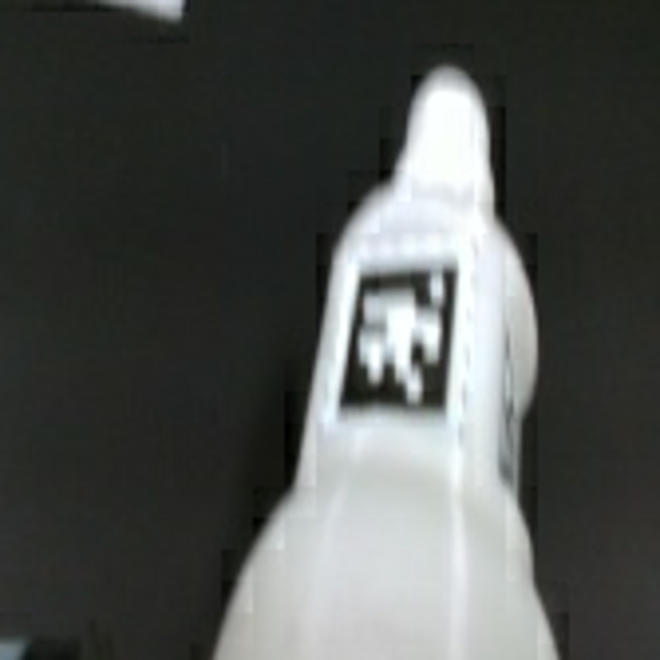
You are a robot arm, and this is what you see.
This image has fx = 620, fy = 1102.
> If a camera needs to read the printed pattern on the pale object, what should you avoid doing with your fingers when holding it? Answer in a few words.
Covering the printed pattern
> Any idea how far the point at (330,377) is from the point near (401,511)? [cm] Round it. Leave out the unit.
3
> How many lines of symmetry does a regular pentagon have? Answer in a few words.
Five lines
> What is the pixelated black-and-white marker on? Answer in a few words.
A white, rounded object
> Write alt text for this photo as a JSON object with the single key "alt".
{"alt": "Blurry view of a white, rounded object with a black-and-white patterned marker, against a dark background"}
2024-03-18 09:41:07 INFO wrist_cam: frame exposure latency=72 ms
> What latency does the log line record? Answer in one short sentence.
The recorded latency is 72 ms.
